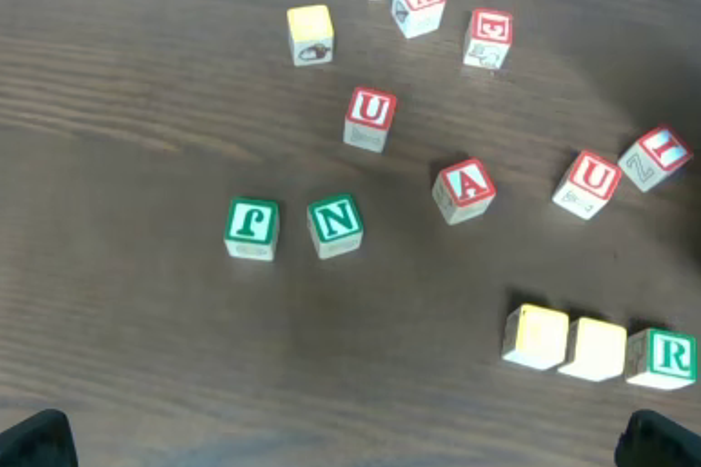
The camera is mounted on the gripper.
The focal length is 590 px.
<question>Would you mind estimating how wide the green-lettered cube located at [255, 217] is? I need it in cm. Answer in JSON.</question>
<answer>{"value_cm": 3.1}</answer>
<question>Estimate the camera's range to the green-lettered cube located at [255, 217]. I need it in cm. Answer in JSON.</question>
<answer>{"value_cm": 37.5}</answer>
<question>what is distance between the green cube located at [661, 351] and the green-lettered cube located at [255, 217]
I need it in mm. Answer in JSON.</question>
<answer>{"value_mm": 263}</answer>
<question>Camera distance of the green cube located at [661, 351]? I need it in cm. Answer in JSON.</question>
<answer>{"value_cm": 35.6}</answer>
